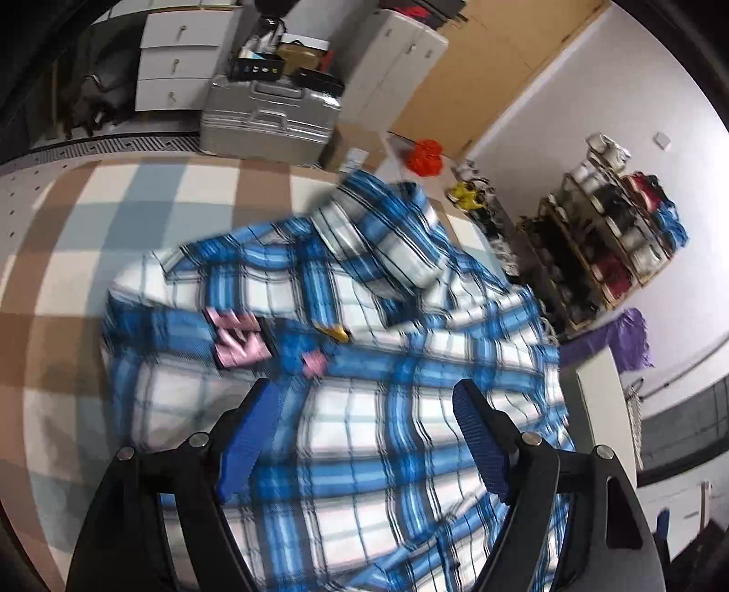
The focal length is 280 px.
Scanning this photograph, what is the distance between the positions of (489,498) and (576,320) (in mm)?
1402

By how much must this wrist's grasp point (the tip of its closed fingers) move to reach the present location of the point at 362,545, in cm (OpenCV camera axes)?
(-0.1, 17.1, 5.6)

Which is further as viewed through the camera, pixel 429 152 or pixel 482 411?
pixel 429 152

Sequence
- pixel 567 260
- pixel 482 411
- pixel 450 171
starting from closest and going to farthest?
pixel 482 411, pixel 567 260, pixel 450 171

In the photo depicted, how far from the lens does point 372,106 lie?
1.04 m

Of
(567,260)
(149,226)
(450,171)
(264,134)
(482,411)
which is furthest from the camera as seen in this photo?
(450,171)

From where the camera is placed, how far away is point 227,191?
295 mm

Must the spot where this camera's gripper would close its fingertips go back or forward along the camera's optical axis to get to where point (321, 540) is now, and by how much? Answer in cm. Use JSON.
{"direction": "forward", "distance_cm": 4.3}

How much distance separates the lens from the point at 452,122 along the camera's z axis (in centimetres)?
167.0

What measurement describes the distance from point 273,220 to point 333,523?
32.0 cm

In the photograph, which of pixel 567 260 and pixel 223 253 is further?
pixel 567 260

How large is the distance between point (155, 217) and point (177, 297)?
10.9cm

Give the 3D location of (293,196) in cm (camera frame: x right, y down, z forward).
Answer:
(-9.3, -15.4, 34.2)

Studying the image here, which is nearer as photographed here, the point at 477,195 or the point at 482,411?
the point at 482,411

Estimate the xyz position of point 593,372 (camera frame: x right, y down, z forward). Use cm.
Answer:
(54.3, 13.9, 49.2)

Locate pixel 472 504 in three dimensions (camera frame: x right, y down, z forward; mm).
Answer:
(125, 220, 252)

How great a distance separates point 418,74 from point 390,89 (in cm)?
15.0

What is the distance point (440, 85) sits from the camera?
1.36 m

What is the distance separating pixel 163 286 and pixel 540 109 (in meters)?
2.45

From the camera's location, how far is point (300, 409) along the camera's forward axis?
0.22m

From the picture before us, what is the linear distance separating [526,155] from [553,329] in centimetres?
131.9

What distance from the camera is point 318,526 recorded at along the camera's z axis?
178mm

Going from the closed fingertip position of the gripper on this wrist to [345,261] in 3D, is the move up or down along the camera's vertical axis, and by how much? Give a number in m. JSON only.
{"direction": "up", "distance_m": 0.094}

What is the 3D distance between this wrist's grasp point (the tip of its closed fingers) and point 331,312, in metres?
0.16

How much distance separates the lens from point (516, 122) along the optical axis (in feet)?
5.28

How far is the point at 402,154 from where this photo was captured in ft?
5.40

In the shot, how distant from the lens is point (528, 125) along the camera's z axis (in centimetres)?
152.7
